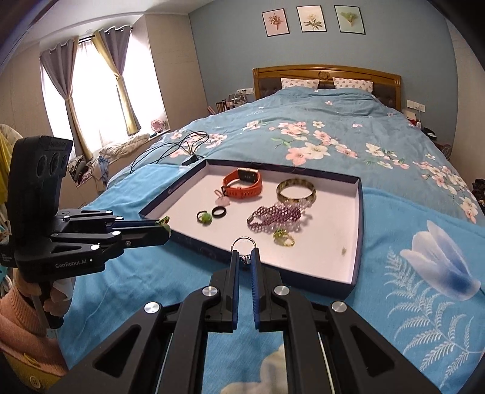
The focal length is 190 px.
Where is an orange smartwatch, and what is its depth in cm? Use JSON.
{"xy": [250, 175], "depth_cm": 31.8}
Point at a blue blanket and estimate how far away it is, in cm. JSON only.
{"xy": [336, 130], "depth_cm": 73.6}
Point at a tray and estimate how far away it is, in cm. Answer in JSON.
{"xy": [322, 263], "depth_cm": 18.4}
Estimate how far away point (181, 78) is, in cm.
206.8
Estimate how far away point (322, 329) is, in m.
0.063
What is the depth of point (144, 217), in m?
0.248
